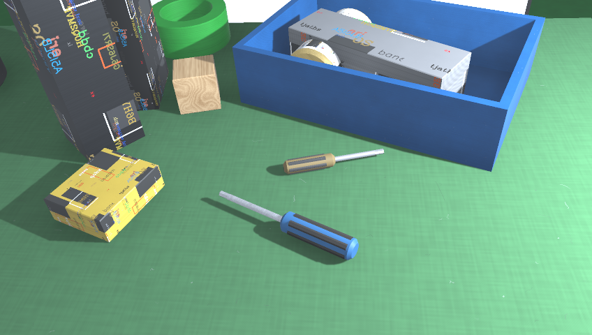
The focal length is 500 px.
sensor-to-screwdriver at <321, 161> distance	20.1 in
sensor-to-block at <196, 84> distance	23.0 in
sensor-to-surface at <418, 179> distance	19.7 in
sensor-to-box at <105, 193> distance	18.5 in
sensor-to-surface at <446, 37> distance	25.3 in
